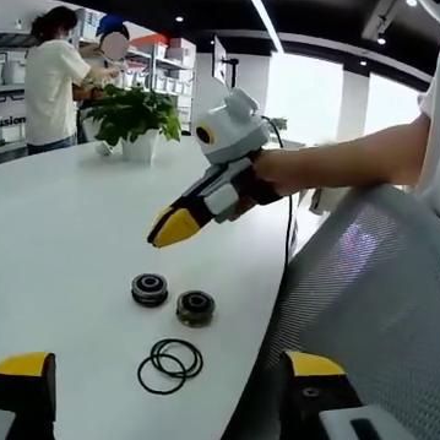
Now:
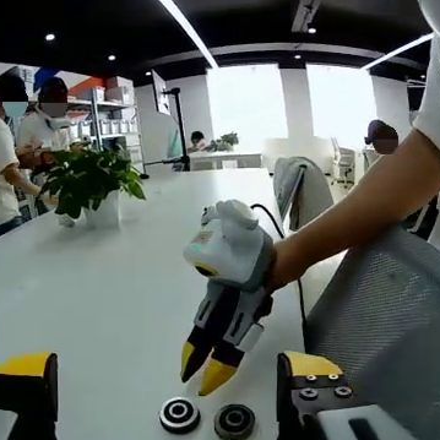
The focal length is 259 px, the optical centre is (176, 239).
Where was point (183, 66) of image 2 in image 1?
[248, 44]
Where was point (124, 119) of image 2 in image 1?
[180, 80]
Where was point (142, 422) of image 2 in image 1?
[117, 291]
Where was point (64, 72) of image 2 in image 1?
[129, 23]
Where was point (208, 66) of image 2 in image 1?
[274, 49]
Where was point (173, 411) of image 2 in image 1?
[145, 281]
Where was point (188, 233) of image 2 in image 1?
hidden
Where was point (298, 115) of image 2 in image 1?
[351, 120]
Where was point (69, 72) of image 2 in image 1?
[134, 24]
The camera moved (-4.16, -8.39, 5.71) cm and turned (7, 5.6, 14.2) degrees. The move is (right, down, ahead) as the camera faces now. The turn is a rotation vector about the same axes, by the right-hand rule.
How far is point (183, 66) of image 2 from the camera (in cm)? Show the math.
Match in image 1: (248, 44)
Lens distortion: too large to triangulate
Depth by eye ≈ 518.4 cm
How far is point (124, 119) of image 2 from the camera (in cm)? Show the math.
Match in image 1: (180, 80)
Lens distortion: too large to triangulate
Depth by eye ≈ 464.2 cm
